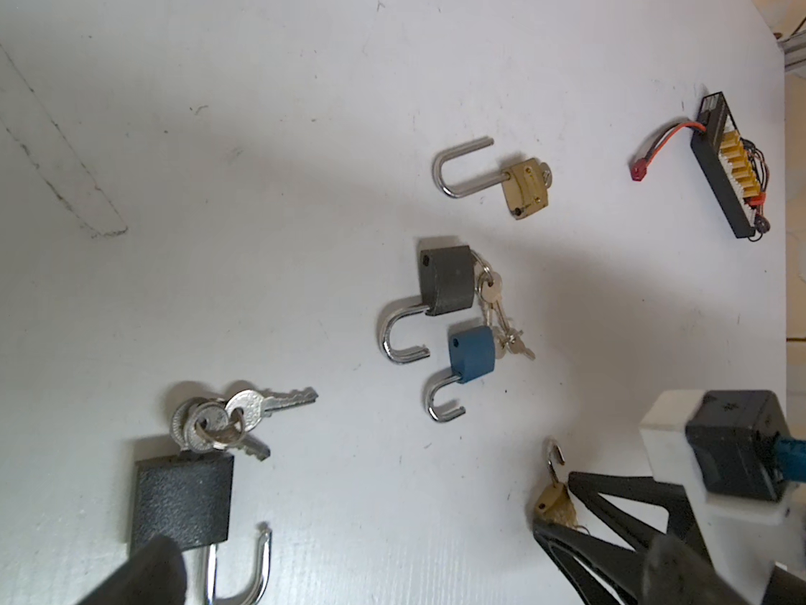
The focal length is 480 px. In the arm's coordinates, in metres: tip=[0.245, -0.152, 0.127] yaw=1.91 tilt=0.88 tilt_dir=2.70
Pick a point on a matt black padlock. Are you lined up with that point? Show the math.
Matt black padlock: pixel (182, 494)
Spot straight below the gripper: (223, 470)
Error right in the picture ≈ -0.012 m
Error up in the picture ≈ -0.005 m
Picture right, in the arm's axes = (cos(yaw), sin(yaw)) = (cos(1.91), sin(1.91)) = (-0.333, 0.943)
Picture up, in the arm's axes = (-sin(yaw), cos(yaw)) = (-0.943, -0.333)
Move = error right × picture right + error up × picture up = -0.012 × (-0.333, 0.943) + (-0.005) × (-0.943, -0.333) = (0.009, -0.010) m
New position = tip + move = (0.245, -0.152) + (0.009, -0.010) = (0.254, -0.162) m
Length of the move = √(0.009² + (-0.010)²) = 0.013 m
Lined up (within 0.02 m)? 0.013 < 0.02, so yes
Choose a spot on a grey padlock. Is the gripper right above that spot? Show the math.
Grey padlock: pixel (448, 279)
Spot straight below the gripper: (223, 470)
Error right in the picture ≈ 0.105 m
Error up in the picture ≈ 0.073 m
Picture right, in the arm's axes = (cos(yaw), sin(yaw)) = (cos(1.91), sin(1.91)) = (-0.333, 0.943)
Picture up, in the arm's axes = (-sin(yaw), cos(yaw)) = (-0.943, -0.333)
Move = error right × picture right + error up × picture up = 0.105 × (-0.333, 0.943) + 0.073 × (-0.943, -0.333) = (-0.104, 0.075) m
New position = tip + move = (0.245, -0.152) + (-0.104, 0.075) = (0.141, -0.077) m
Length of the move = √((-0.104)² + 0.075²) = 0.128 m
Lined up (within 0.02 m)? 0.128 ≥ 0.02, so no
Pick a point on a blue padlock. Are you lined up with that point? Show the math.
Blue padlock: pixel (472, 356)
Spot straight below the gripper: (223, 470)
Error right in the picture ≈ 0.125 m
Error up in the picture ≈ 0.036 m
Picture right, in the arm's axes = (cos(yaw), sin(yaw)) = (cos(1.91), sin(1.91)) = (-0.333, 0.943)
Picture up, in the arm's axes = (-sin(yaw), cos(yaw)) = (-0.943, -0.333)
Move = error right × picture right + error up × picture up = 0.125 × (-0.333, 0.943) + 0.036 × (-0.943, -0.333) = (-0.076, 0.106) m
New position = tip + move = (0.245, -0.152) + (-0.076, 0.106) = (0.169, -0.046) m
Length of the move = √((-0.076)² + 0.106²) = 0.130 m
Lined up (within 0.02 m)? 0.130 ≥ 0.02, so no
